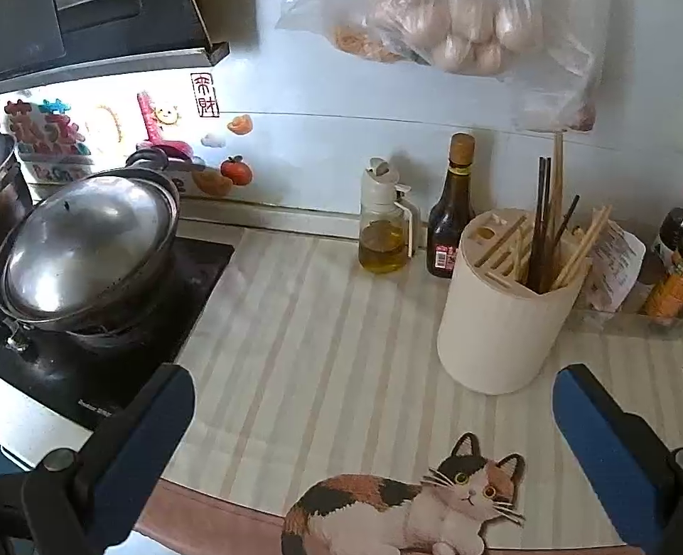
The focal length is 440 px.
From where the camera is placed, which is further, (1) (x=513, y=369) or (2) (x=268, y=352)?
(2) (x=268, y=352)

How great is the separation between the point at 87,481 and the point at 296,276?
2.136 feet

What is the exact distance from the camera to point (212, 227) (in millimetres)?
812

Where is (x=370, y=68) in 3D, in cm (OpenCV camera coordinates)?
(3.7, -28.3, 54.3)

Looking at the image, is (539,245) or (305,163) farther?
(305,163)

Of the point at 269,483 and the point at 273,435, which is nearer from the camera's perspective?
the point at 269,483

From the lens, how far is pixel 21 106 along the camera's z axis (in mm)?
732

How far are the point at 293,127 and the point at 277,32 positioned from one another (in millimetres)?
158

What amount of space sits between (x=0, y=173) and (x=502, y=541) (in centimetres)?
97.9

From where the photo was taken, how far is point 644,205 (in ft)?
1.87

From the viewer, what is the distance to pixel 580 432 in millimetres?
95

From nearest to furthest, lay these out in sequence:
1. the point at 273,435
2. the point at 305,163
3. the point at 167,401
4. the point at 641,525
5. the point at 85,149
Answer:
the point at 641,525, the point at 167,401, the point at 273,435, the point at 305,163, the point at 85,149

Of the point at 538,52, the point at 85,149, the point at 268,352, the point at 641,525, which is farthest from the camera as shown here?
the point at 85,149

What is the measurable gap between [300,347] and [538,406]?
1.128 ft

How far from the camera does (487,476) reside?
18.72 inches

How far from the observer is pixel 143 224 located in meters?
0.61

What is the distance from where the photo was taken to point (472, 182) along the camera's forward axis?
641 mm

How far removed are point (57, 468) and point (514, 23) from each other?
46.4 cm

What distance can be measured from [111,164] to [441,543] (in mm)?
883

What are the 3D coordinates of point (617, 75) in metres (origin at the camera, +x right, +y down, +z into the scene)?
(0.362, -0.262, 0.445)

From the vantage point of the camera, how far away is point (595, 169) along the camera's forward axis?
55.8 cm

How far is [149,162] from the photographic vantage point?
0.71 metres

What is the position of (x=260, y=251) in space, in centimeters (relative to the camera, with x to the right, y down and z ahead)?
(-14.3, -4.4, 76.0)
